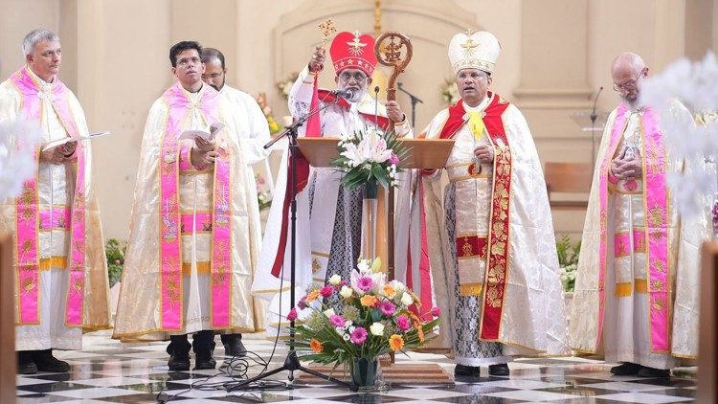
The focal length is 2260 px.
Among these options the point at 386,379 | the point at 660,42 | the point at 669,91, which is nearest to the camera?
the point at 669,91

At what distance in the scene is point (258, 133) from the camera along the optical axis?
16044mm

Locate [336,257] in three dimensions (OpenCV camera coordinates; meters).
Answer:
(-0.14, 0.34, 13.87)

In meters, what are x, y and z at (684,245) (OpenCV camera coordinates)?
(2.01, 0.27, 13.95)

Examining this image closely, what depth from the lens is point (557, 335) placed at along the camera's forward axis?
46.2 feet

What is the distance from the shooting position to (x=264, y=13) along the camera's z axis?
83.8 ft

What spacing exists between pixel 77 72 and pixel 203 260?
7448 millimetres

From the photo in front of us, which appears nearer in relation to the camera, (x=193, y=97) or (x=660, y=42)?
(x=193, y=97)

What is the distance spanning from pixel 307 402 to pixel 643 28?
13.1m

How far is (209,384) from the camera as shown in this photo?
13021 mm

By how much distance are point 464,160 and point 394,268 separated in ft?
2.65

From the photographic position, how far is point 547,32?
82.7 ft

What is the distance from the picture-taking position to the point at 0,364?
7008 millimetres

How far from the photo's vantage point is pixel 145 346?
1769cm

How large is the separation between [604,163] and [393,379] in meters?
2.39

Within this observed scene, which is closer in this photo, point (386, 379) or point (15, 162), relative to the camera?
point (15, 162)

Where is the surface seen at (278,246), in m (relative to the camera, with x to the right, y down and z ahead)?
(-0.50, 0.27, 13.84)

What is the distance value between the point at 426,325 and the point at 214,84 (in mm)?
4254

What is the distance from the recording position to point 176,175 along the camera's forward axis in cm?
1490

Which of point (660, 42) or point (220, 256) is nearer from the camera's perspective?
point (220, 256)

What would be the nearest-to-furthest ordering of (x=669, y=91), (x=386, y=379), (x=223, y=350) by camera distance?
(x=669, y=91)
(x=386, y=379)
(x=223, y=350)

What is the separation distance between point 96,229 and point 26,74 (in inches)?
45.1

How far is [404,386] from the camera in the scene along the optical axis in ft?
42.5
